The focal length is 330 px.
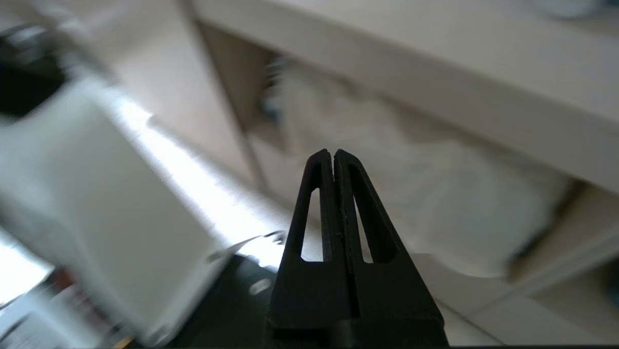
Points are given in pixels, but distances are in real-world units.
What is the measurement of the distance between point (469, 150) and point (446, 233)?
0.203m

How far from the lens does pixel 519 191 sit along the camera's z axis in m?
0.649

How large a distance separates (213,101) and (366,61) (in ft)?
1.849

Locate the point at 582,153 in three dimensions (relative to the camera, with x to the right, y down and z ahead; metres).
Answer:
(0.317, -0.024, 0.387)

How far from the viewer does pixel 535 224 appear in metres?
0.659

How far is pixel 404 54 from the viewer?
43.1cm

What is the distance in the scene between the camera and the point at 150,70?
107.5 centimetres

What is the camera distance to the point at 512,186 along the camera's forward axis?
0.650 m

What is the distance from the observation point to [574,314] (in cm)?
67.4

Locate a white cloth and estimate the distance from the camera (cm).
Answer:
[426,198], 74.8 cm

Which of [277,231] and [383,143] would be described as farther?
[277,231]

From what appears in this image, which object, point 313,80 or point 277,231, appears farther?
point 277,231

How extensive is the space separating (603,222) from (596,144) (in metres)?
0.199

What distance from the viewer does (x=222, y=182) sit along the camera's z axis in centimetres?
142.8

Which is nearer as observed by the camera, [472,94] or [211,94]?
[472,94]

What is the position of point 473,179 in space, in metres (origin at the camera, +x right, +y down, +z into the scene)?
(0.331, 0.010, 0.674)

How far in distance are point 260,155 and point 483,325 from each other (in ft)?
2.781

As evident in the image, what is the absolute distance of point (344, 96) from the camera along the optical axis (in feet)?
2.625
